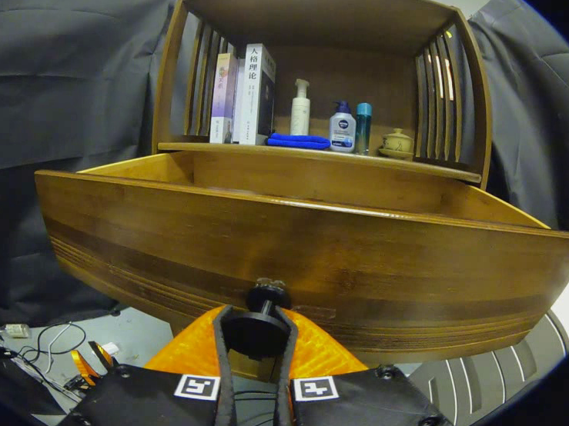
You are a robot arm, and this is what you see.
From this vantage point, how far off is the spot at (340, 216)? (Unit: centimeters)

Maybe 12.8 centimeters.

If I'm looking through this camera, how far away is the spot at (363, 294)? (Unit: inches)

Its depth is about 5.6 inches.

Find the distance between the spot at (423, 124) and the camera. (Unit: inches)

22.1 inches.

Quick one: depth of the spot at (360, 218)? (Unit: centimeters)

12.6 centimeters.

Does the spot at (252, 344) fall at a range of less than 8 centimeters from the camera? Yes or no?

No.

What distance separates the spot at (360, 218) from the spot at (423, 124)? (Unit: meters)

About 0.611 meters apart.

